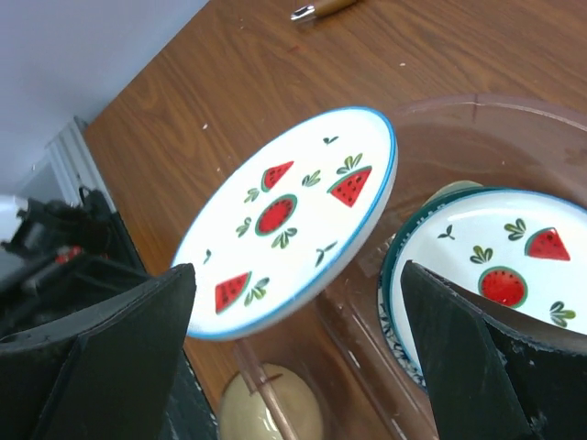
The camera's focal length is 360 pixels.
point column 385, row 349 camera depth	416 mm
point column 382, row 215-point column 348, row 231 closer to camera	point column 348, row 231
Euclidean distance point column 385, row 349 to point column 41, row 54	720 mm
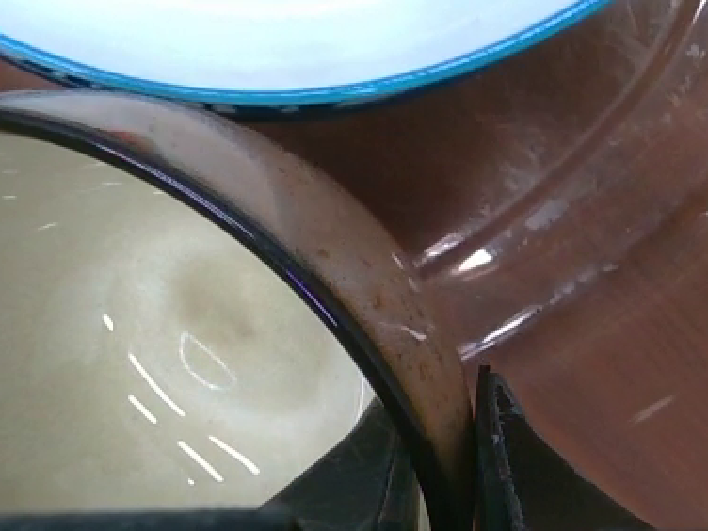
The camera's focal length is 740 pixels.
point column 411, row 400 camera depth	102 mm
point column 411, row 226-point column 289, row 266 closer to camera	point column 289, row 266
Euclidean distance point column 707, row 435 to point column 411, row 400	190 mm
